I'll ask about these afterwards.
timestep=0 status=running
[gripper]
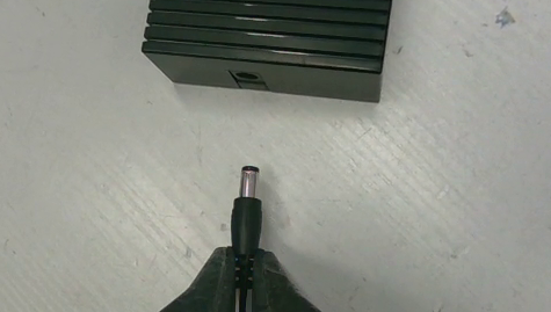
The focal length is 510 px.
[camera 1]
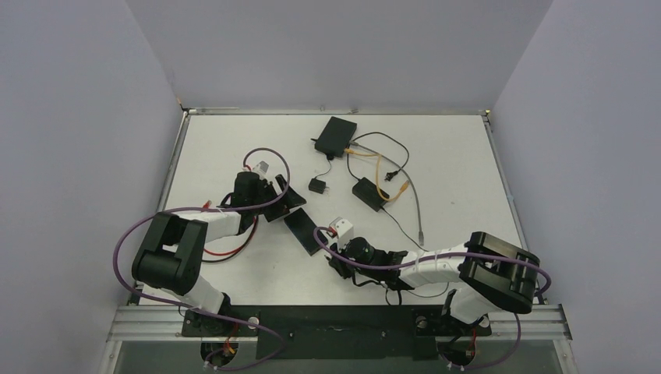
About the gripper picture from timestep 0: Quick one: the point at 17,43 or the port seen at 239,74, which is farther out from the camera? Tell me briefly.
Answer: It's the point at 17,43.
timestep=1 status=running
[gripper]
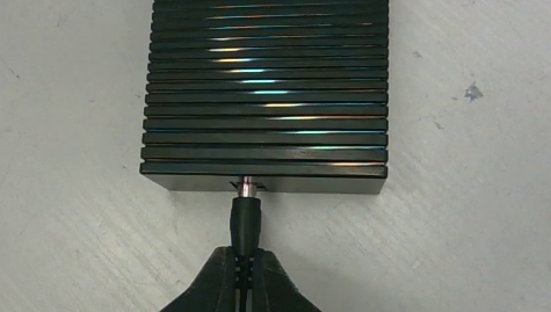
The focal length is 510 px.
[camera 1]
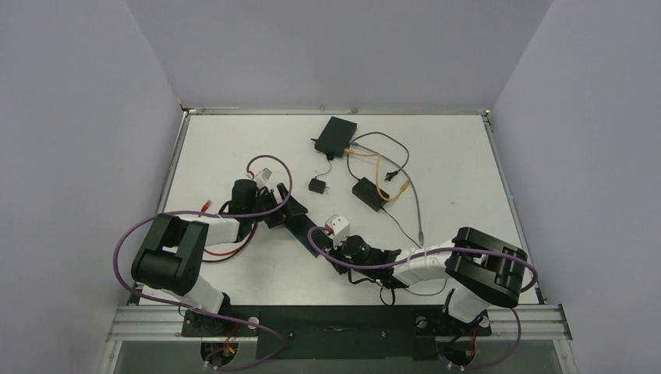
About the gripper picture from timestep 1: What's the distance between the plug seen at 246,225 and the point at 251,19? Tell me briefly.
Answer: It's about 55mm.
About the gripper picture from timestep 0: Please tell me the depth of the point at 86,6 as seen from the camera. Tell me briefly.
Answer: The point at 86,6 sits about 174mm away.
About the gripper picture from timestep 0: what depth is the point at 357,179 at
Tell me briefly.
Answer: The point at 357,179 sits about 152mm away.
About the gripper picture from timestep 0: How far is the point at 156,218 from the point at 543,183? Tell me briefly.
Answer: Approximately 116mm.
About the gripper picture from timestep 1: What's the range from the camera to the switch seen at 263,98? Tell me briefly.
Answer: The depth is 132mm.
